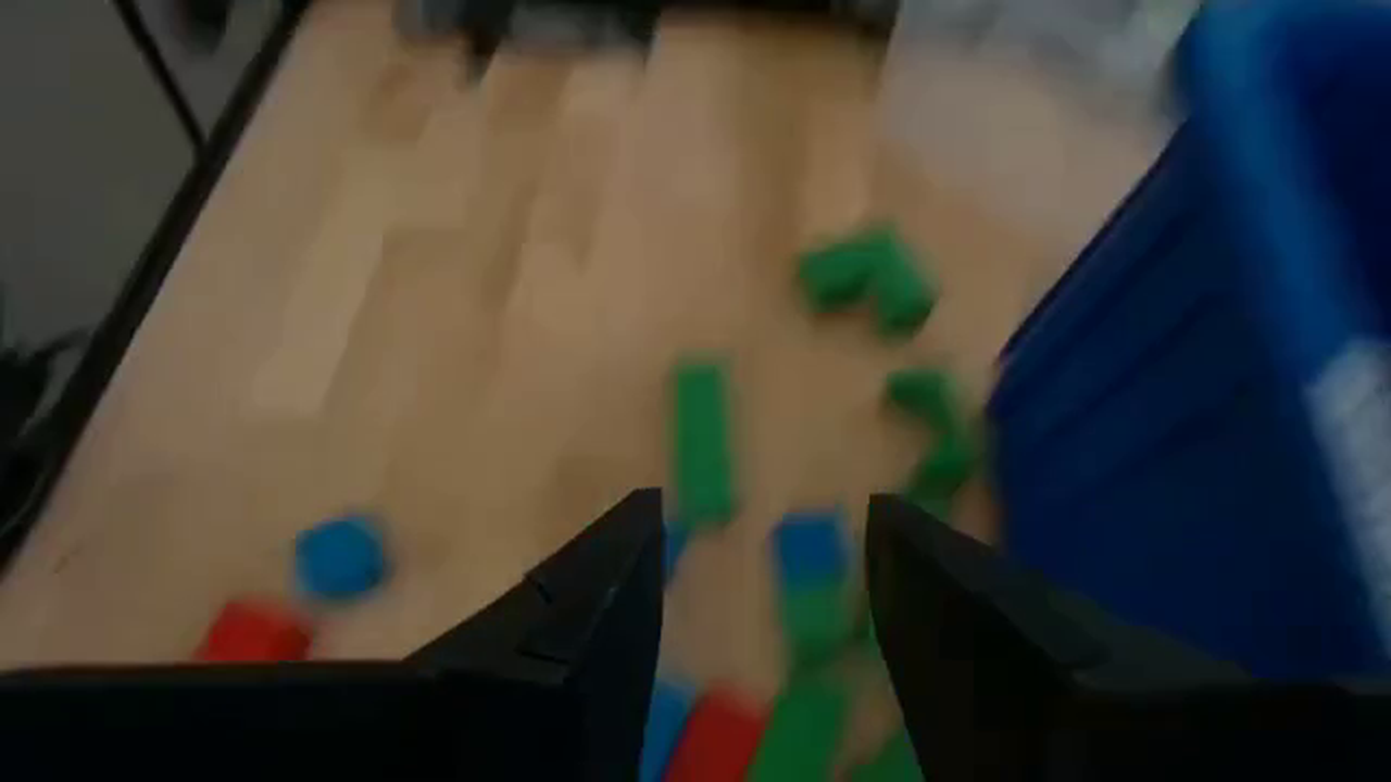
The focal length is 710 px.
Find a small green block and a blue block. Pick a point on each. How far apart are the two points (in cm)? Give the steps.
Small green block: at (798, 746), depth ≈ 30.2 cm
Blue block: at (340, 555), depth ≈ 31.4 cm
Gap across the image ≈ 21.8 cm
Depth gap = 31.4 − 30.2 = 1.2 cm
Distance = √(gap across the image² + depth gap²) = √(21.8² + 1.2²) = 21.8 cm
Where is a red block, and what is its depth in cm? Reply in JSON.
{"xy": [257, 633], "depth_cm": 29.8}
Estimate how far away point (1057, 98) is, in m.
0.526
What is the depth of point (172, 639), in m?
0.321
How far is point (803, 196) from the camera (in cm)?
46.7
